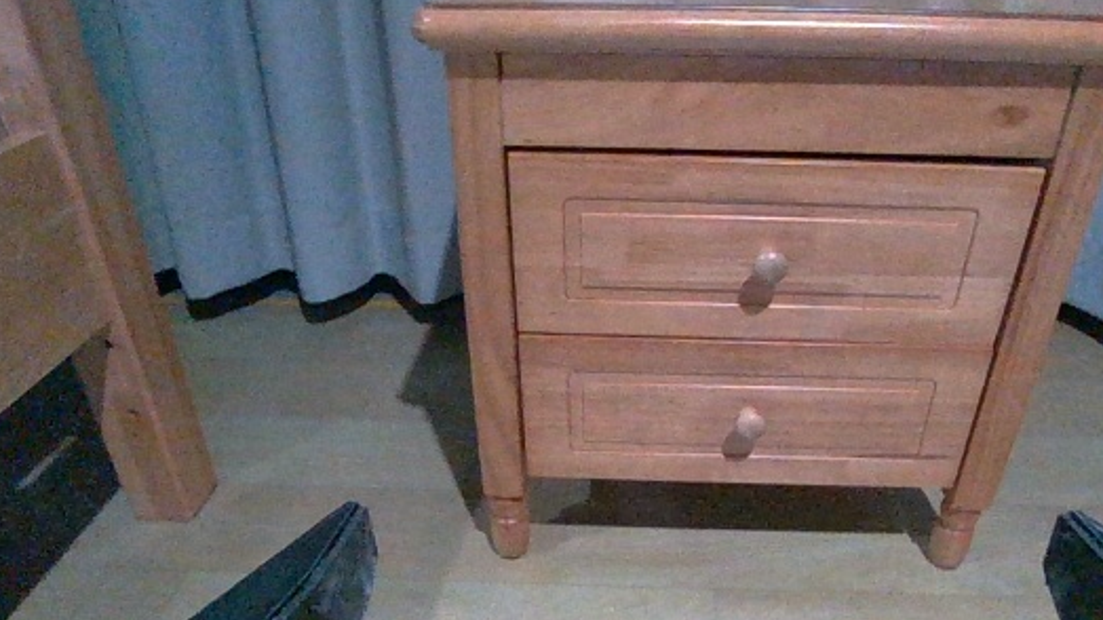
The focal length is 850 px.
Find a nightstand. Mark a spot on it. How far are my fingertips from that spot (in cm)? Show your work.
Where the fingertips would meet: pixel (705, 541), depth ~ 10.2 cm
Nightstand: pixel (781, 184), depth ~ 57.1 cm
Forward = object depth - fingertip depth = 57.1 - 10.2 = 46.9 cm
Right of the fingertips ~ 9.2 cm
Down from the fingertips ~ -14.3 cm
Total distance = sqrt(forward**2 + right**2 + down**2) = sqrt(46.9**2 + 9.2**2 + (-14.3)**2) = 49.9 cm
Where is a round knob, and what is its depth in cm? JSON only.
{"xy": [770, 266], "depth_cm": 59.5}
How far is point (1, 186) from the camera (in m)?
0.561
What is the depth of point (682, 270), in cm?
60.4
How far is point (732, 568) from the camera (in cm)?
77.7
